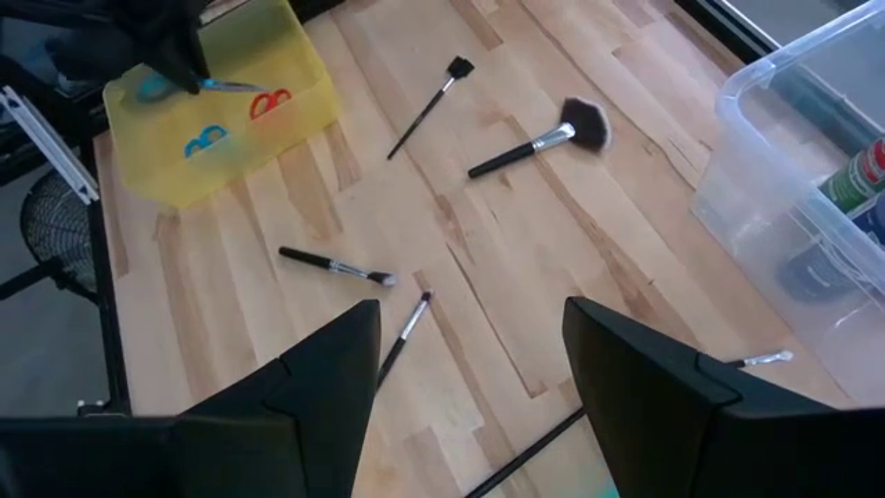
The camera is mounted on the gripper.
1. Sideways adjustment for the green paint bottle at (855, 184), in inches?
11.8 inches to the right.
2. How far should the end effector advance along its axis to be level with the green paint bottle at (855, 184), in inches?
9.1 inches.
